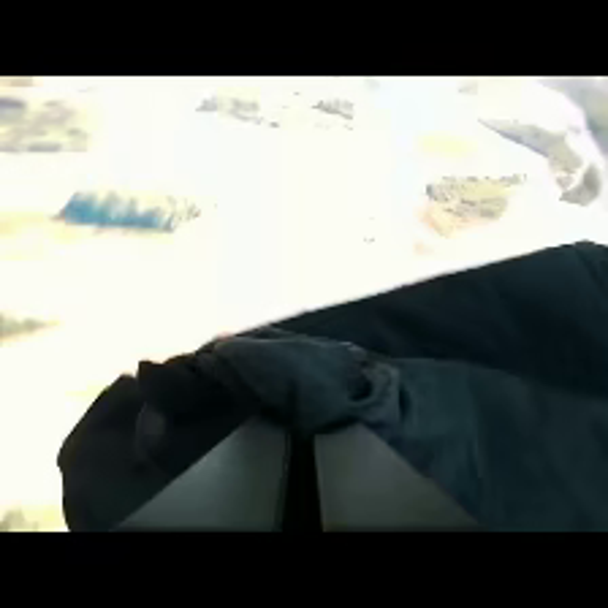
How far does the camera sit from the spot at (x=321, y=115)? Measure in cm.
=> around 51.8 cm
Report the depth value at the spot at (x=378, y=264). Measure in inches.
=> around 20.7 in
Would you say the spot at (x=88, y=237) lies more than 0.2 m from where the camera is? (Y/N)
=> Y
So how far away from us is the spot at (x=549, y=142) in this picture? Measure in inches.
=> around 24.0 in
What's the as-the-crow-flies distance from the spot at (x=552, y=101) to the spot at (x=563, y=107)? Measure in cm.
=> around 1.4 cm
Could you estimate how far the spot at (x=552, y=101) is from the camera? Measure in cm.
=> around 61.6 cm
